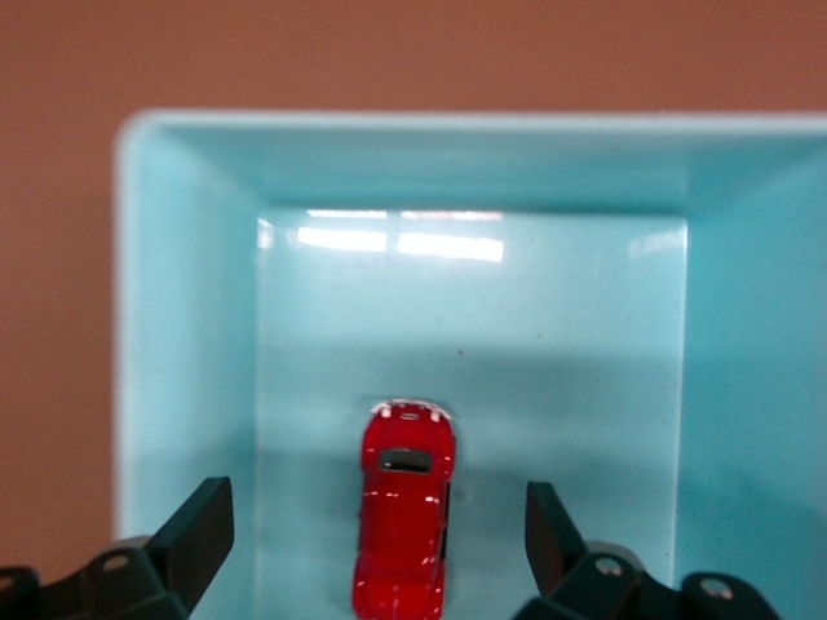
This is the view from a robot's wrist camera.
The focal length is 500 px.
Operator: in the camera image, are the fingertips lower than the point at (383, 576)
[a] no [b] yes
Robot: [a] no
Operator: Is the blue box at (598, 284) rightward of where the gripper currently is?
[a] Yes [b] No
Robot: [a] Yes
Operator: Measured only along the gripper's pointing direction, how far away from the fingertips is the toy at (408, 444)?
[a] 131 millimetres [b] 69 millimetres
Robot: [b] 69 millimetres
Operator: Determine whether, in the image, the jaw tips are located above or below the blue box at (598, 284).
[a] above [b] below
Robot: [b] below
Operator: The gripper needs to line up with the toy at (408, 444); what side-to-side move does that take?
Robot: Right: 8 millimetres
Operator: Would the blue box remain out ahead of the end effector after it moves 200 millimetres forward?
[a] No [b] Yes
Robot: [a] No
